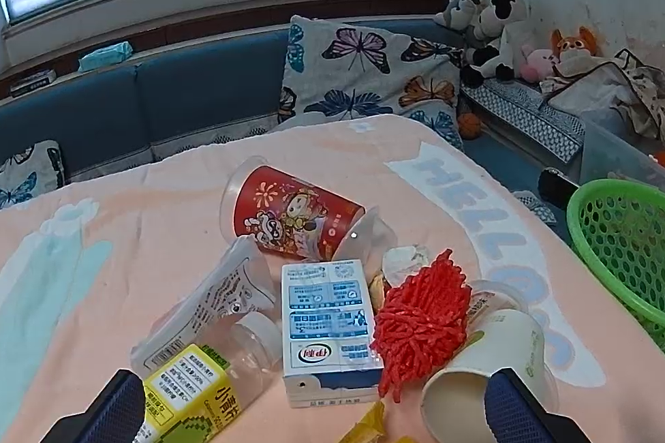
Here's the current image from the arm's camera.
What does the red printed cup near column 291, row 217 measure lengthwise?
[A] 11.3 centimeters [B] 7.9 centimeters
A
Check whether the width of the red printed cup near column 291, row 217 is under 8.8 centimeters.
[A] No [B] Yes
B
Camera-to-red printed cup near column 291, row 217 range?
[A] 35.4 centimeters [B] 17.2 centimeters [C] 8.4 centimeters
A
